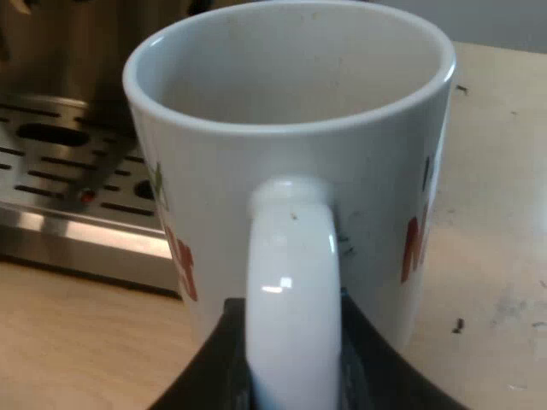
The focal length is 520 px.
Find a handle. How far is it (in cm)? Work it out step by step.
Position in the image: (291, 290)
Endpoints: (246, 293), (340, 293)
Size in the image = 340 - 246 = 94 px
Physical size ~ 1.7 cm
Distance = focal length * physical size / size in the image = 520 * 1.7 / 94 = 9.4 cm
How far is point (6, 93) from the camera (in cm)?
42.4
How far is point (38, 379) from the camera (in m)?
0.319
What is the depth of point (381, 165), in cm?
11.4
